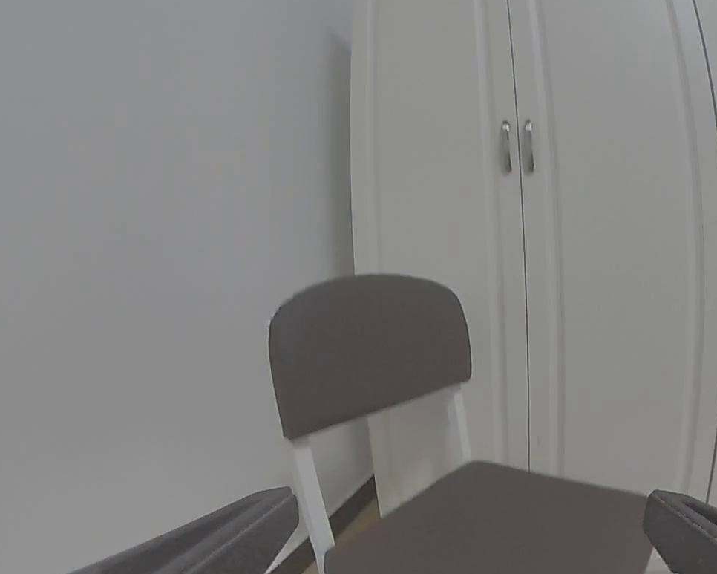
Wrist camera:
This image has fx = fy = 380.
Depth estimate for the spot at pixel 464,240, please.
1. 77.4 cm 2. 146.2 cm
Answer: 1.
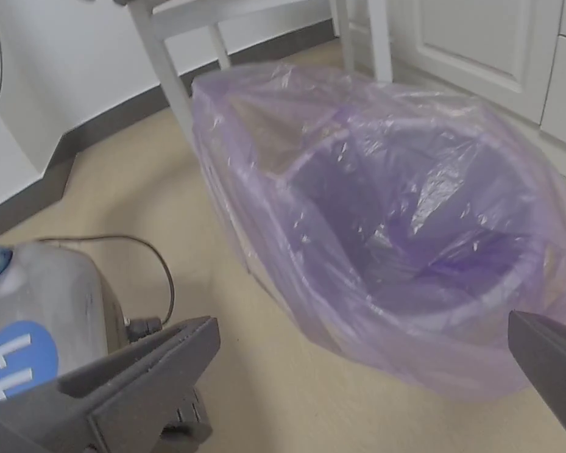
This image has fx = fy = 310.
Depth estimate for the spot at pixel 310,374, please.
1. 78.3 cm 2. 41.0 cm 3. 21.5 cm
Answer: 2.
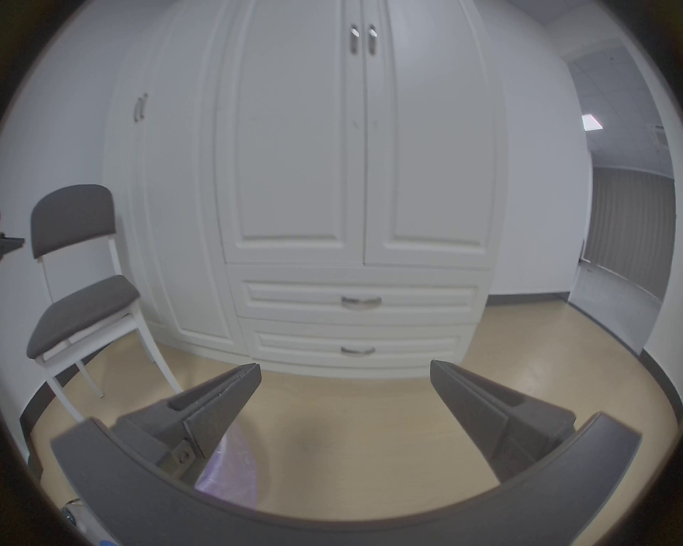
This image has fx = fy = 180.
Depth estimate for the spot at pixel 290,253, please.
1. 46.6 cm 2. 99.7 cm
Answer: 1.
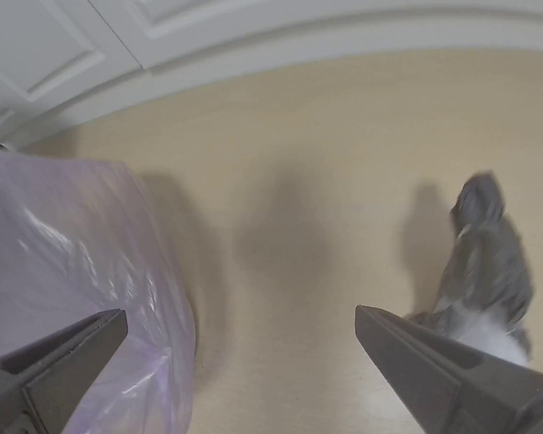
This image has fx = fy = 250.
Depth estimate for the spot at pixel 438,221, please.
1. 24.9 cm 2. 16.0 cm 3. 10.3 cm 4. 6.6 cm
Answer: 1.
